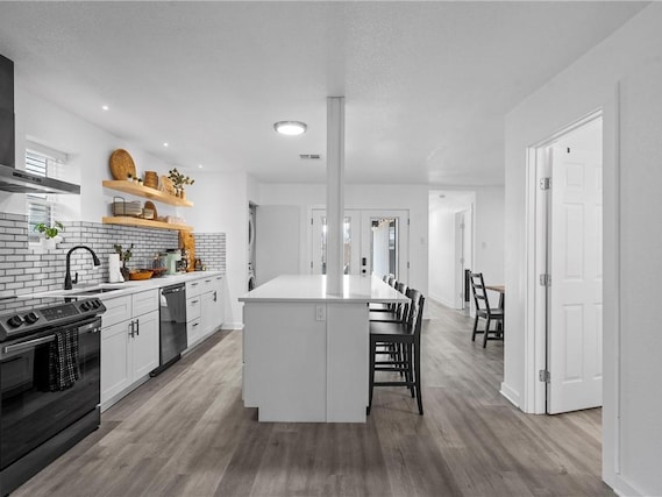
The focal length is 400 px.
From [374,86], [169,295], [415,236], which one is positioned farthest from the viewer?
[415,236]

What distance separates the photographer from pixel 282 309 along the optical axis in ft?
9.51

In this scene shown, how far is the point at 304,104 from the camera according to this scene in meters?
3.21

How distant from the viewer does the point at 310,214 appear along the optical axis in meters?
7.06

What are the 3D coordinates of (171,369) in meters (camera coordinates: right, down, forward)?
(-1.64, 1.24, 4.16)

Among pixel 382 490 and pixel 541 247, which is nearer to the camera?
pixel 382 490

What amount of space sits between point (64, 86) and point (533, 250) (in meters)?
3.65

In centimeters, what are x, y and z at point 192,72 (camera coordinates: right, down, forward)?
(-91, -116, 266)

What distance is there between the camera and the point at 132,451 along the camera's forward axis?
8.13 ft

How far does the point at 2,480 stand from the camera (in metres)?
2.01

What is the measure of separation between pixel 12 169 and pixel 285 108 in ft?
6.21

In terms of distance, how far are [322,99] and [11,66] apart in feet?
6.61

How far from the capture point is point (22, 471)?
2128 mm

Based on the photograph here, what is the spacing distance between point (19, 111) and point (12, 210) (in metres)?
0.72

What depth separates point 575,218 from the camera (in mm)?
3080

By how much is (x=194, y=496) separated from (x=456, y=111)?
3.25 meters

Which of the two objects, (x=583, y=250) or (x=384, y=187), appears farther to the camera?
(x=384, y=187)

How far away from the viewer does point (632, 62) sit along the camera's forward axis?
1.99 metres

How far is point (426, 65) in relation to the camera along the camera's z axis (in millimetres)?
2519

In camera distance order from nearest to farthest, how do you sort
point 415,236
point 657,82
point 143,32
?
point 657,82, point 143,32, point 415,236

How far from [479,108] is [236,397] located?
10.2 feet

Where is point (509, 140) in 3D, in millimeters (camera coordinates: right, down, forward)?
(1497, -909, 3373)

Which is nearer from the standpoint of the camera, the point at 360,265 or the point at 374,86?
the point at 374,86
